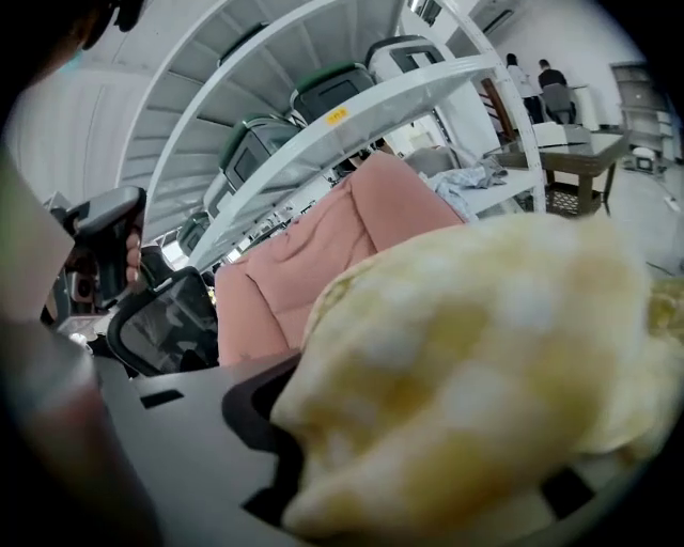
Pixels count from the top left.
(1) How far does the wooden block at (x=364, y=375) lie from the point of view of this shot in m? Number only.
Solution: Wooden block not visible
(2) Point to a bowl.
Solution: Bowl not visible
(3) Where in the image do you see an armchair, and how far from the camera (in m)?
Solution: (x=320, y=256), 0.383 m
